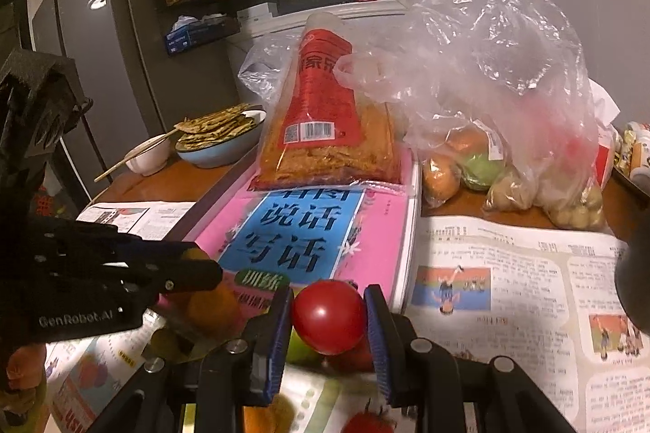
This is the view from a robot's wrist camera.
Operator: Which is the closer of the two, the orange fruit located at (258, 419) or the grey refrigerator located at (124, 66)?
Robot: orange fruit
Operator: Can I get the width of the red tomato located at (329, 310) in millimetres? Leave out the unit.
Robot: 30
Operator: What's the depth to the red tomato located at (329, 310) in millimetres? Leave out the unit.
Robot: 103
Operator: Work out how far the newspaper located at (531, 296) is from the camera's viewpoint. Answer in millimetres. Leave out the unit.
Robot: 171
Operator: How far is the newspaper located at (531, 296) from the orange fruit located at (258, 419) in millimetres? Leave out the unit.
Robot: 208
